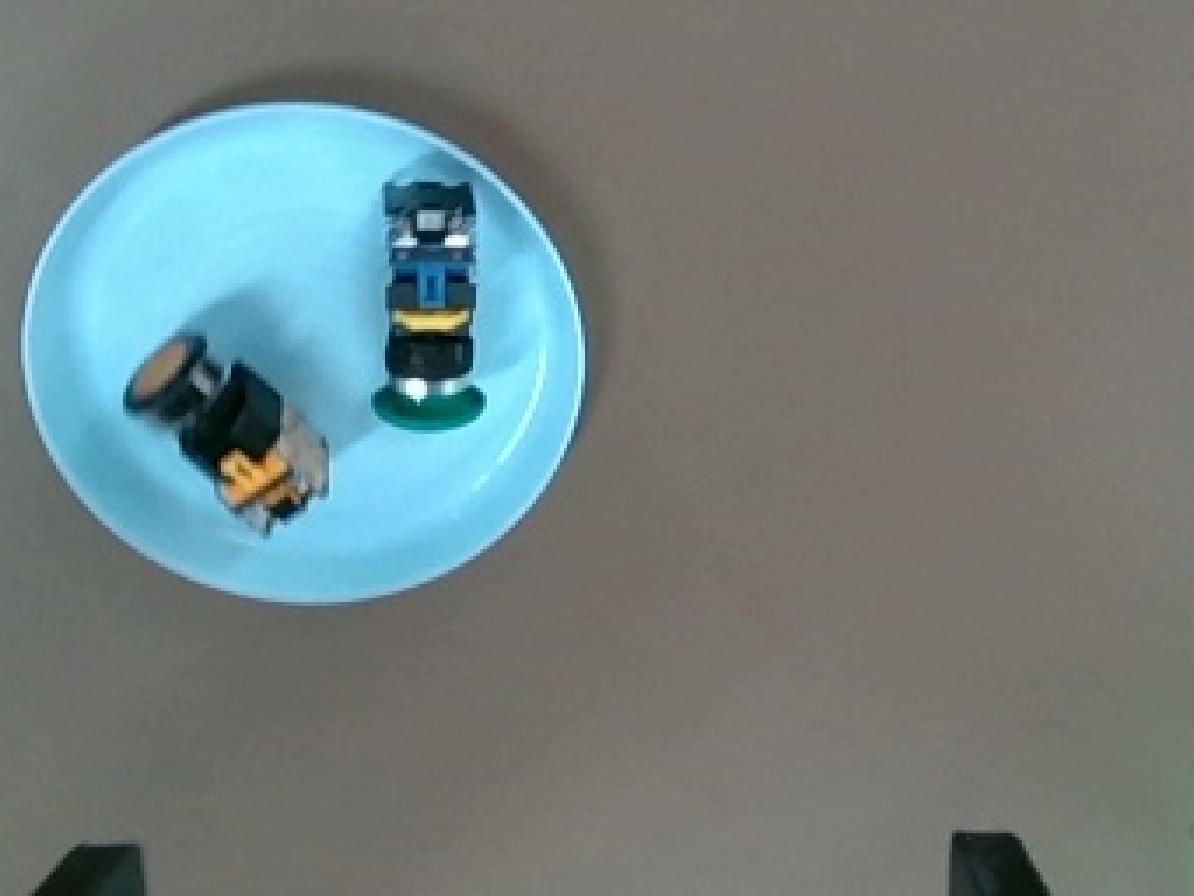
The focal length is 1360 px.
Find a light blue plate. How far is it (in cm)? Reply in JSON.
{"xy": [236, 229], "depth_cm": 44.9}
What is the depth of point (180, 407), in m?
0.43
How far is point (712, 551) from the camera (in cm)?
53.2
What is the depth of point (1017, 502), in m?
0.54
